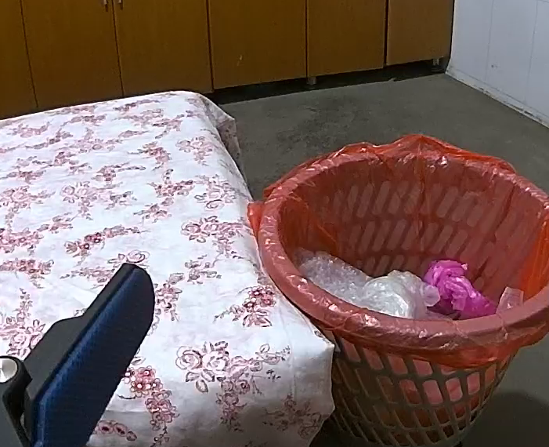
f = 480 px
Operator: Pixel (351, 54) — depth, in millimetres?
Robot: Roughly 2035 millimetres.
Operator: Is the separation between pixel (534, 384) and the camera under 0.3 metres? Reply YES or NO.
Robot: NO.
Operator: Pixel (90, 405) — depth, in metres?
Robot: About 0.087 metres from the camera.
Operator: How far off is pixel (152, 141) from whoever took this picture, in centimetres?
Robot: Around 50.5 centimetres.
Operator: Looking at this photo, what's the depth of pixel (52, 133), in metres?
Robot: 0.528 metres or so.
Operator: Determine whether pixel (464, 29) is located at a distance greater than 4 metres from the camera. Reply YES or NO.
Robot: NO.
